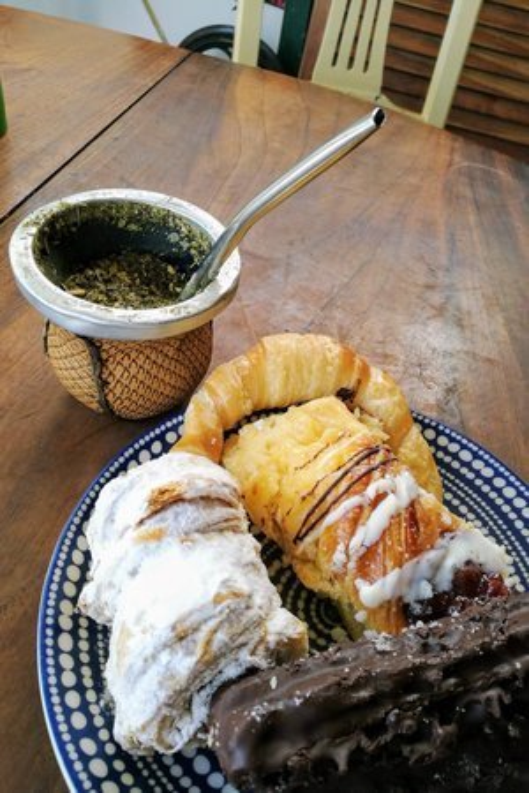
Query: What's the depth to the metal bombilla straw in mm? Roughly is fine.
Result: Approx. 480 mm.
Query: What's the depth to the spot at (2,608) in mm? Roughly is fine.
Result: Approx. 442 mm.
Query: What's the depth to the spot at (454,550) in mm? Roughly is fine.
Result: Approx. 452 mm.
Query: What's the depth to the spot at (517,383) in mm? Roughly is fine.
Result: Approx. 584 mm.
